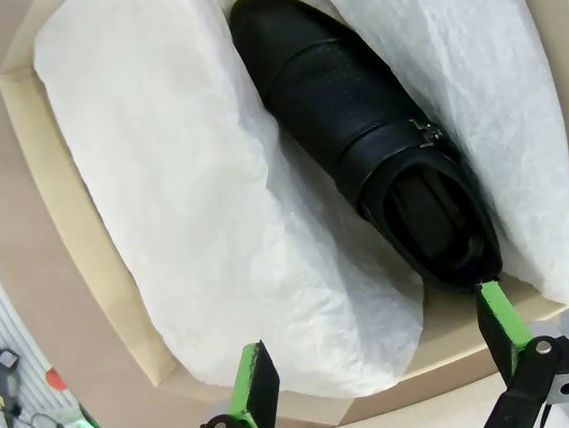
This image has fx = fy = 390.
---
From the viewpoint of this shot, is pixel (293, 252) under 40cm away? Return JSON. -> {"estimate": true}
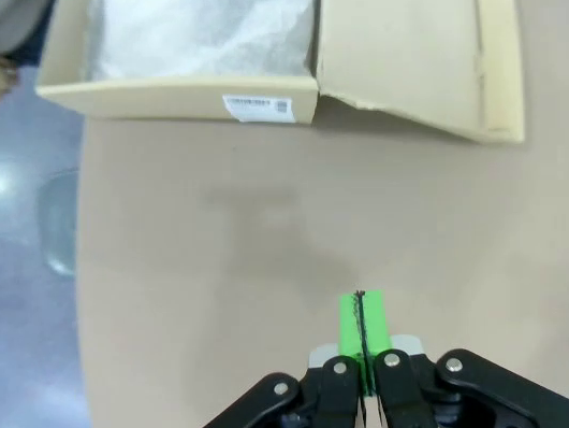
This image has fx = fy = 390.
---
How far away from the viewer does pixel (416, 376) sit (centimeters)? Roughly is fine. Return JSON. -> {"estimate_cm": 10}
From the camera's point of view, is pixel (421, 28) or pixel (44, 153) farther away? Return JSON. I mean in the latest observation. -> {"estimate": "pixel (44, 153)"}
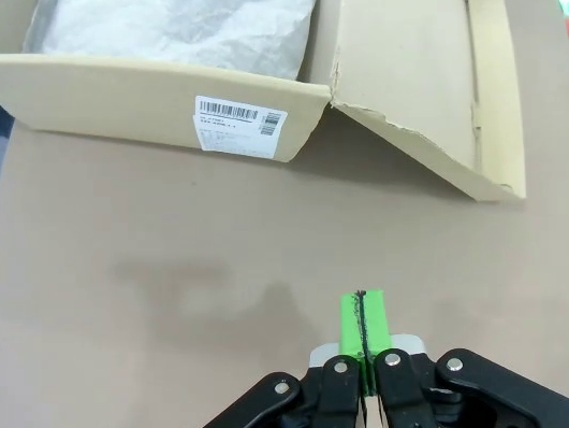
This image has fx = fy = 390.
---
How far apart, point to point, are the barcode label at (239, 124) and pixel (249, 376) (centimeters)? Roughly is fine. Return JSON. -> {"estimate_cm": 18}
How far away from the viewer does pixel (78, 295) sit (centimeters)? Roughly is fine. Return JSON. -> {"estimate_cm": 25}
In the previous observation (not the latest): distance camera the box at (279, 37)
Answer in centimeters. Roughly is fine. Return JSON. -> {"estimate_cm": 28}
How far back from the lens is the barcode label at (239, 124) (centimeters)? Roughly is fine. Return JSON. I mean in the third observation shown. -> {"estimate_cm": 22}
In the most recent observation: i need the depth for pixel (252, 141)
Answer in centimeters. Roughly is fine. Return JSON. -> {"estimate_cm": 25}
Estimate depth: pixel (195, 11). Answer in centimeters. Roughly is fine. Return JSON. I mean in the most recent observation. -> {"estimate_cm": 22}
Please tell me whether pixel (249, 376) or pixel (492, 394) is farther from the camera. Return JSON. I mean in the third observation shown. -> {"estimate": "pixel (249, 376)"}
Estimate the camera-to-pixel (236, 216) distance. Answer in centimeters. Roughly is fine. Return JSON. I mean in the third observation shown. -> {"estimate_cm": 28}
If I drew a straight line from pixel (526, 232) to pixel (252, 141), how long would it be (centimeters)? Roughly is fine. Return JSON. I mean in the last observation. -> {"estimate_cm": 28}
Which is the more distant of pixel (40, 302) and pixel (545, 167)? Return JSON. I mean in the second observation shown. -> {"estimate": "pixel (40, 302)"}
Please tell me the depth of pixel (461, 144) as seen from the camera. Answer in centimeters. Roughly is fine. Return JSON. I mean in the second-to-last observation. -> {"estimate_cm": 36}
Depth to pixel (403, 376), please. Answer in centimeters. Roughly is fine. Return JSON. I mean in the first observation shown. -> {"estimate_cm": 24}
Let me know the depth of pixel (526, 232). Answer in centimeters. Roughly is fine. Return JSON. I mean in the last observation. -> {"estimate_cm": 33}
